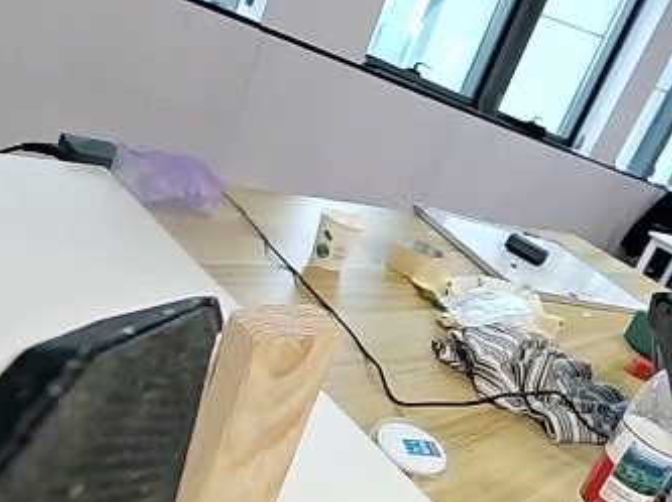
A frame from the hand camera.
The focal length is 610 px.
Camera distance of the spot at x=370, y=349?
Its depth is about 78.5 cm.

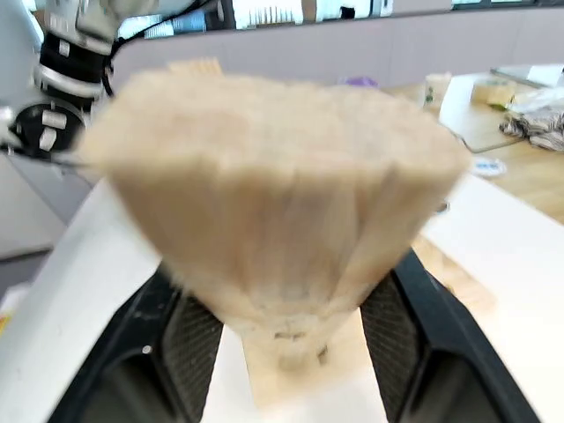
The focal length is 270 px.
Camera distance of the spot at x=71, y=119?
Its depth is about 30.0 cm.

